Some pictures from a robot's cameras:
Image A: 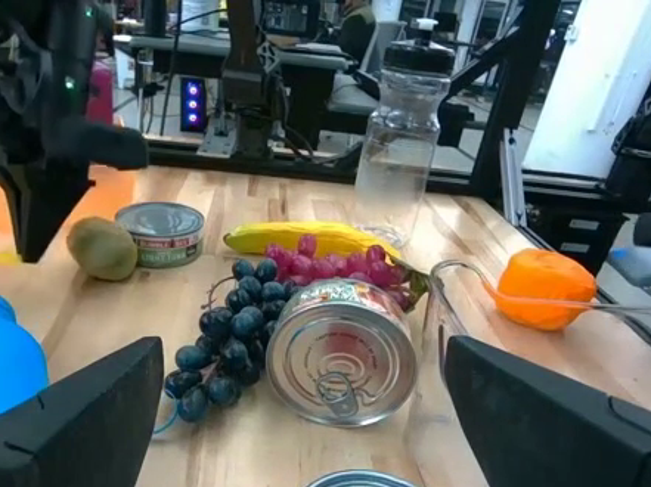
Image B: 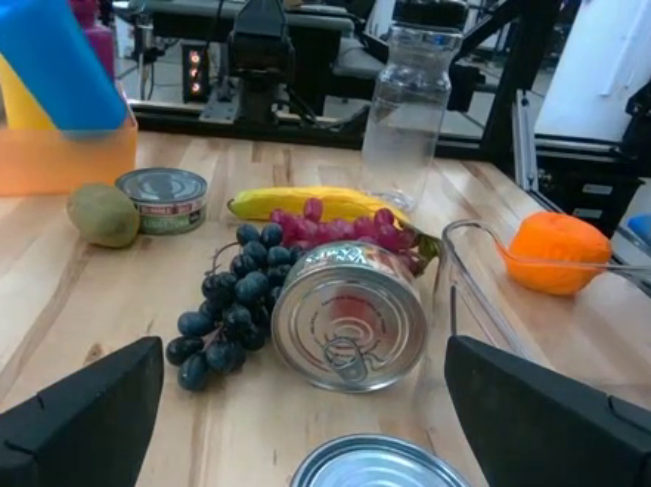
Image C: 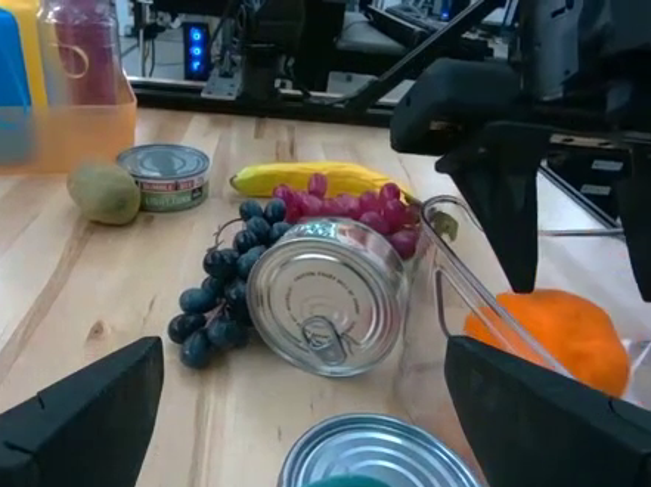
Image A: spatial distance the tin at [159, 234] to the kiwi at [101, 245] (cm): 5.6
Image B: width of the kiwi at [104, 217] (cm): 5.7
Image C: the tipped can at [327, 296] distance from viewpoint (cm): 24.9
